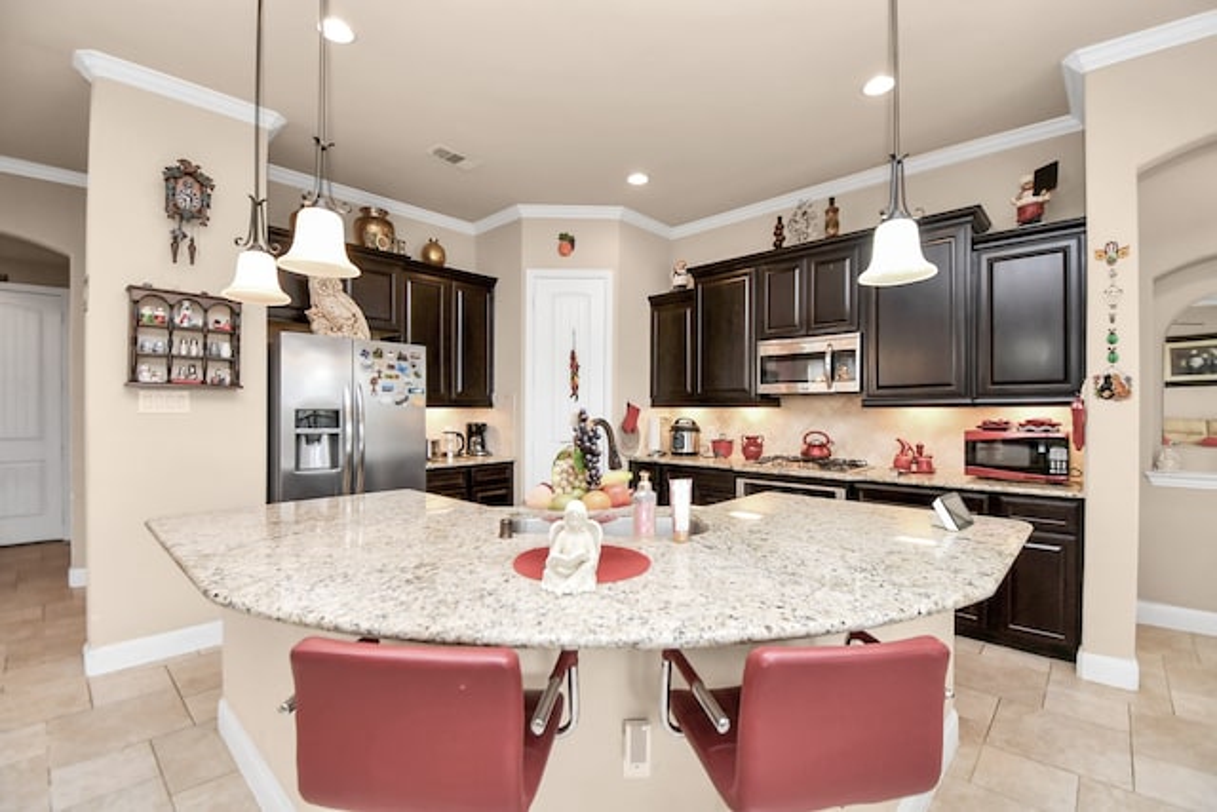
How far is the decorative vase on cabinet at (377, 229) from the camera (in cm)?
406.2
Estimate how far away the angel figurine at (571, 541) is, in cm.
123.0
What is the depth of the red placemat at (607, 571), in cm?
143.4
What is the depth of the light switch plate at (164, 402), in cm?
283.6
